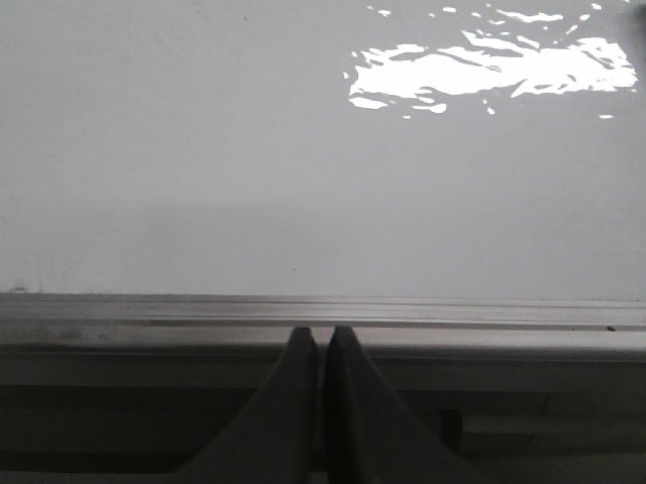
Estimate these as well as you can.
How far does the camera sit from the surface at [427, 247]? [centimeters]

19.0 centimeters.

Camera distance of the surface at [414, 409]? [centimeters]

19.5 centimeters.

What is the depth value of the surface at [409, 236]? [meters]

0.191 meters.

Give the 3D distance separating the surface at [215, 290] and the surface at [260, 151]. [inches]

2.2 inches.

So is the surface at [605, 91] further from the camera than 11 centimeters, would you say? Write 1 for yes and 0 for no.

1

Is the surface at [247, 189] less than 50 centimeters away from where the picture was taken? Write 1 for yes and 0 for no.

1

